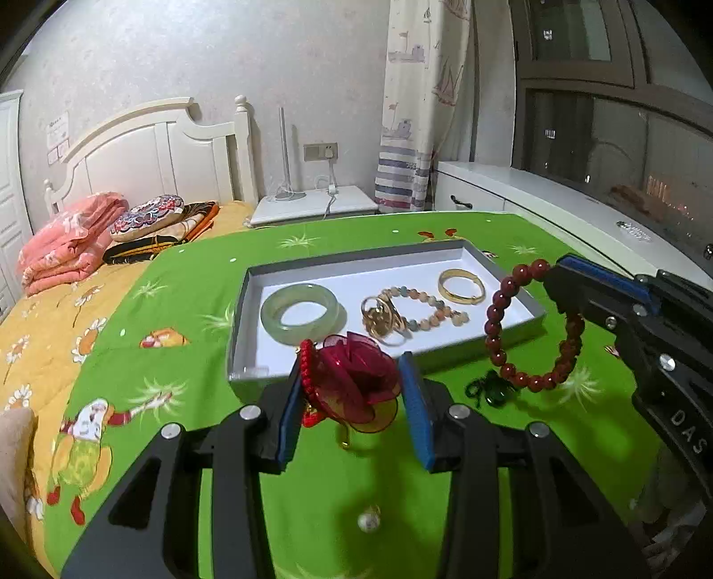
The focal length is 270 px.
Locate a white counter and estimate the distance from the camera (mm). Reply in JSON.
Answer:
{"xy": [579, 214], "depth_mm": 416}

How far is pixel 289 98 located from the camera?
107.4cm

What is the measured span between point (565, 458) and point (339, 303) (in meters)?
0.260

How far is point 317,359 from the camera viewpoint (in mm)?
106

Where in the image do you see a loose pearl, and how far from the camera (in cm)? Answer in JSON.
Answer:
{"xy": [367, 521], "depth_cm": 11.7}

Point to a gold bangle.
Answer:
(461, 287)

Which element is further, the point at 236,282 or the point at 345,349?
the point at 236,282

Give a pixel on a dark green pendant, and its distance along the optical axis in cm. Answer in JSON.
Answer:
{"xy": [495, 392], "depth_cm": 18.9}

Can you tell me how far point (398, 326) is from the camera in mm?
258

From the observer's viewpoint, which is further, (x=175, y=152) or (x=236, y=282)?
(x=175, y=152)

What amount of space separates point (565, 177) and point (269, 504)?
1.461 meters

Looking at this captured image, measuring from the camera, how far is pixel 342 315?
28.1 cm

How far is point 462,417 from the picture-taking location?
0.243 ft

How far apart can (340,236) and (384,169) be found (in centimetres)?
81.3

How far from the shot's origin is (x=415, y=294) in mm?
296

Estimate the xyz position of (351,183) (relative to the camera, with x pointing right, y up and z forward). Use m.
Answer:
(-0.020, 0.590, 1.402)

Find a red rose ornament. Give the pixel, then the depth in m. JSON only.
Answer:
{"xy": [356, 382], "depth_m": 0.101}

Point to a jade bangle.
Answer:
[303,311]

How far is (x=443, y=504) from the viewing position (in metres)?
0.129

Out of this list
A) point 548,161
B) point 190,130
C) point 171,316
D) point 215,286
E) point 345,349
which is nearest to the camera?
point 345,349

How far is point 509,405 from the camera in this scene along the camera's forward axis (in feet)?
0.601

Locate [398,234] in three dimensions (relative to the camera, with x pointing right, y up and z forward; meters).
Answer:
(0.071, 0.100, 0.452)

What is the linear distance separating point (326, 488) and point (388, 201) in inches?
44.65
